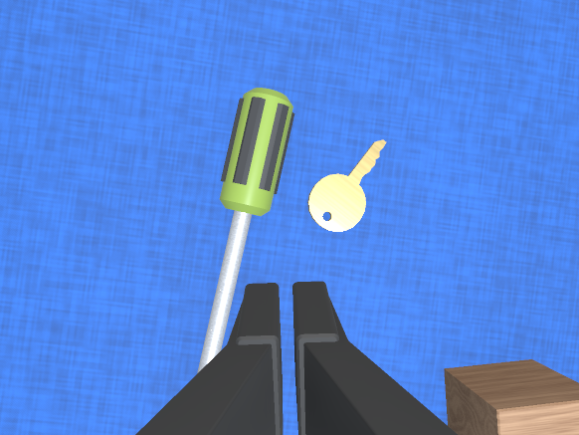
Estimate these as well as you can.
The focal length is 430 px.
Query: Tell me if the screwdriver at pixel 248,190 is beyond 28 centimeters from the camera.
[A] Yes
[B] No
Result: B
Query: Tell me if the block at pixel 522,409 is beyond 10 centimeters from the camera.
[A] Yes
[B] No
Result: A
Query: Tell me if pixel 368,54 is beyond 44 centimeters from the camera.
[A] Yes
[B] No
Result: B
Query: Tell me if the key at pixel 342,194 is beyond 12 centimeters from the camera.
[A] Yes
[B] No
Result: A
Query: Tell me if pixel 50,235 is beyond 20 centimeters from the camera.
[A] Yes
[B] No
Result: B
